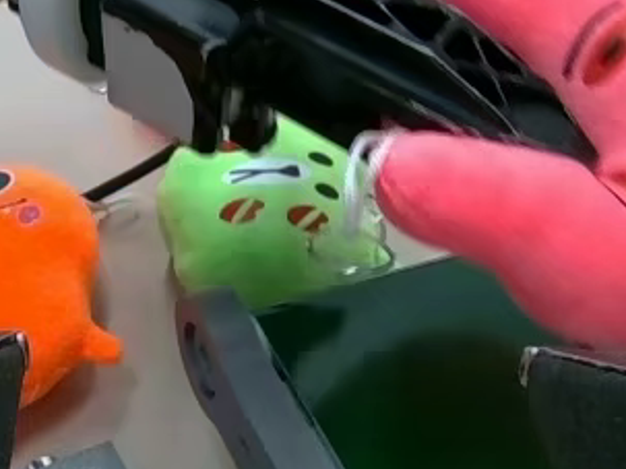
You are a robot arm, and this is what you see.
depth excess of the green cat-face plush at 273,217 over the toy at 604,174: 0.118 meters
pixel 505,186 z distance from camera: 0.149 meters
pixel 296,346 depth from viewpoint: 0.219 meters
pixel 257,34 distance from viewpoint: 0.169 meters
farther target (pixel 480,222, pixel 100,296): pixel 100,296
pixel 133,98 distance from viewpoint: 0.185 meters
